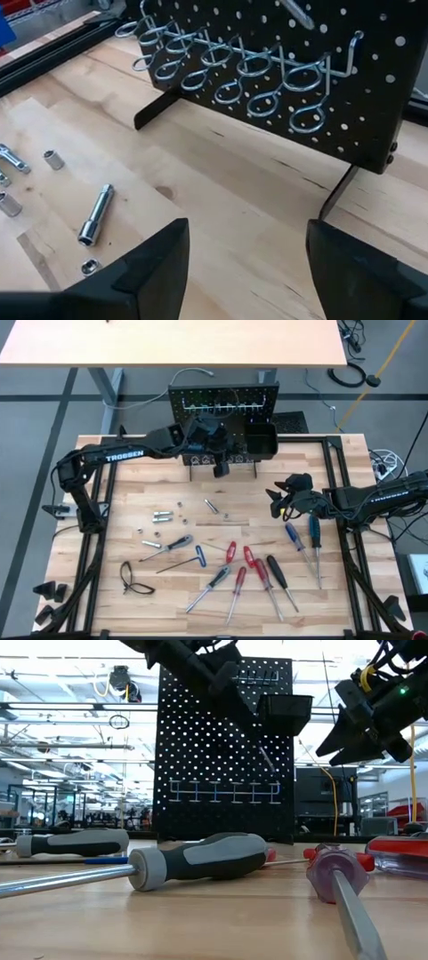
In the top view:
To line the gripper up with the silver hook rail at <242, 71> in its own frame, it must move 2 inches up.
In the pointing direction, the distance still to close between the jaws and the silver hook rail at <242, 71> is 8 inches.
